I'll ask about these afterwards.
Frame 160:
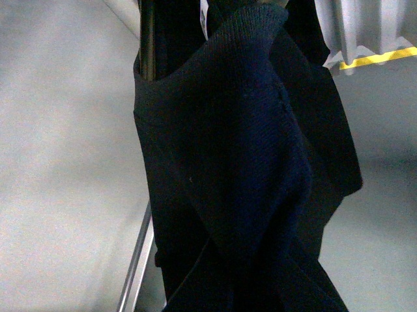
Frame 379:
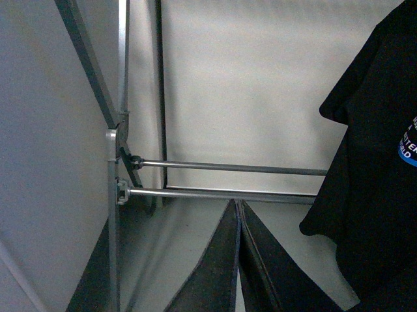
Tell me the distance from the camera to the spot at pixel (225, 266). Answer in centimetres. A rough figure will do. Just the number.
7

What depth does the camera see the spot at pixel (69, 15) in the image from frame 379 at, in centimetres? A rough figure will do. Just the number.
49

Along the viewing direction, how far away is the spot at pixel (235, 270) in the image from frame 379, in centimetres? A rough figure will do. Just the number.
7

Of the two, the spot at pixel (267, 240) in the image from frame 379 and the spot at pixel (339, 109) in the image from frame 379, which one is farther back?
spot at pixel (339, 109) in the image from frame 379

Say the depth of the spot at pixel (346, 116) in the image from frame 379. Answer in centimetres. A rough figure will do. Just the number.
73

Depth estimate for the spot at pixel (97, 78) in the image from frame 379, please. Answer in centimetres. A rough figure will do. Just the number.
63

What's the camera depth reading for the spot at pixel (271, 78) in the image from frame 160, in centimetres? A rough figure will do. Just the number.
6

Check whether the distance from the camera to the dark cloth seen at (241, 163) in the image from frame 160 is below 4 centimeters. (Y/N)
N.

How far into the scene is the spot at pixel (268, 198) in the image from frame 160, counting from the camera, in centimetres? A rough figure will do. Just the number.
6

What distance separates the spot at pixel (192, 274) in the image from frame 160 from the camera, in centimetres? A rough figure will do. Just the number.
6

